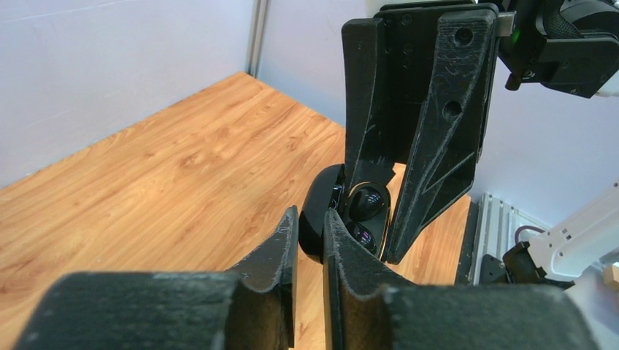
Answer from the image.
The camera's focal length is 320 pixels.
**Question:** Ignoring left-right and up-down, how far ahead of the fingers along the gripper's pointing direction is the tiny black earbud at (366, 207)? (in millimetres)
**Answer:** Around 7 millimetres forward.

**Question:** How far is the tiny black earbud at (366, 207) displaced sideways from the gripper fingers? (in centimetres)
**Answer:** 2.7 centimetres to the right, approximately.

